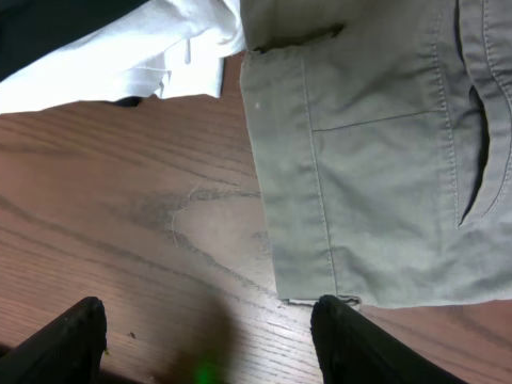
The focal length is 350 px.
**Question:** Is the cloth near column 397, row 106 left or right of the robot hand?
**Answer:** I'd say right.

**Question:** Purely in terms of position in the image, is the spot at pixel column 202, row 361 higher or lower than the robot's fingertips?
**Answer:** In the image, the spot at pixel column 202, row 361 appears lower than the robot's fingertips.

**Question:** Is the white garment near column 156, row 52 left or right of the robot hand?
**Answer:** I'd say left.

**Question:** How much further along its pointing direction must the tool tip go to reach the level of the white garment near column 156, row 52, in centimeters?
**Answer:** Around 13.3 centimeters to go.

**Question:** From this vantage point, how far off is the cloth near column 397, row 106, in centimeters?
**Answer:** The cloth near column 397, row 106 sits about 20.5 centimeters away.

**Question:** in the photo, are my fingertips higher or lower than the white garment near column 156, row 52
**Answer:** In the photo, the fingertips appear lower than the white garment near column 156, row 52.

